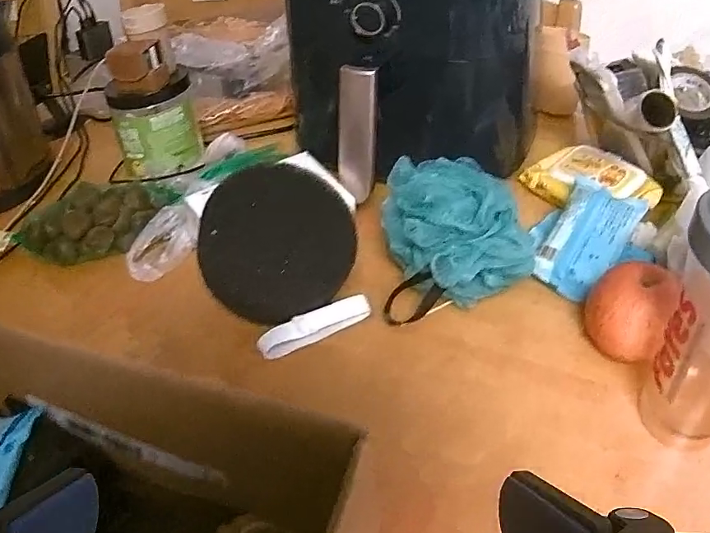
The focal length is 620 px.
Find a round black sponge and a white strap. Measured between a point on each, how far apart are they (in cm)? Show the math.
Round black sponge: at (277, 245), depth ≈ 47.9 cm
White strap: at (314, 324), depth ≈ 48.9 cm
Difference in the image plane ≈ 6.9 cm
Depth difference = 48.9 − 47.9 = 1.0 cm
Distance = √(difference in the image plane² + depth difference²) = √(6.9² + 1.0²) = 7.0 cm
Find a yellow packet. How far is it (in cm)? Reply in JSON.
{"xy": [590, 175], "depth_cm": 56.0}
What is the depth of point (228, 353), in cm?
49.5
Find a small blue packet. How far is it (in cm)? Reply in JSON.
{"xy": [590, 236], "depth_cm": 49.5}
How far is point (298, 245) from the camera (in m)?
0.482
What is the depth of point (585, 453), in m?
0.392
